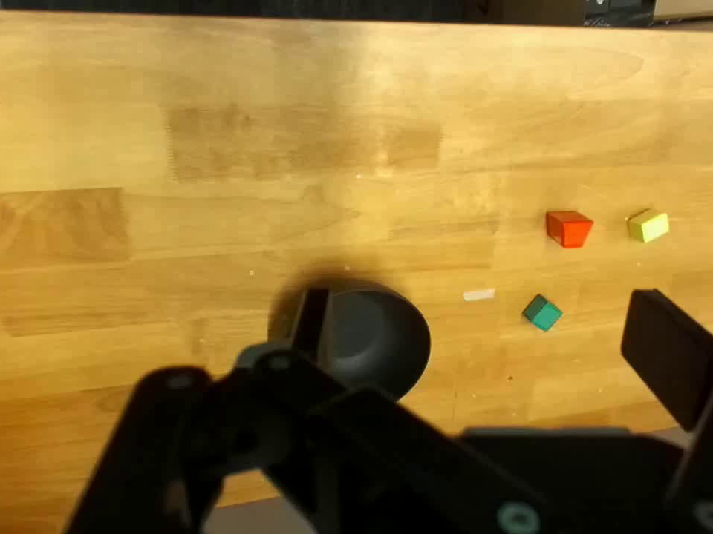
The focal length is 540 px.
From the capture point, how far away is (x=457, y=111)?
22.55 inches

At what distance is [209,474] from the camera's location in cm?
11.2

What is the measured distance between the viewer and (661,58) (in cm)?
59.1

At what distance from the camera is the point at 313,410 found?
9.4cm

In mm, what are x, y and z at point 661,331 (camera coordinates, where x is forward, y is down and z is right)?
(138, 17, 79)

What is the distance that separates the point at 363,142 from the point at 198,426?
0.497m

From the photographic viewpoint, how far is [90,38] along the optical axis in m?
0.482

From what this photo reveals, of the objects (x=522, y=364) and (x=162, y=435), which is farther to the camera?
(x=522, y=364)

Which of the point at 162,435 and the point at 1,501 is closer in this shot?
the point at 162,435

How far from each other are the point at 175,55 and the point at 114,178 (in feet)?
0.432

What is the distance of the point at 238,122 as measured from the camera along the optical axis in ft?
1.755

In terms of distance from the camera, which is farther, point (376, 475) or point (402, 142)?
point (402, 142)

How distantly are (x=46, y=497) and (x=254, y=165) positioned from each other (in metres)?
0.497

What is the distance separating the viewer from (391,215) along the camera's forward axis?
61.0cm

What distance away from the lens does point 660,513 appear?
73mm

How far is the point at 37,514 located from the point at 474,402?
1.910 feet

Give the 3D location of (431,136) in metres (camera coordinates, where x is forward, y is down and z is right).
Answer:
(0.579, -0.139, 0.081)
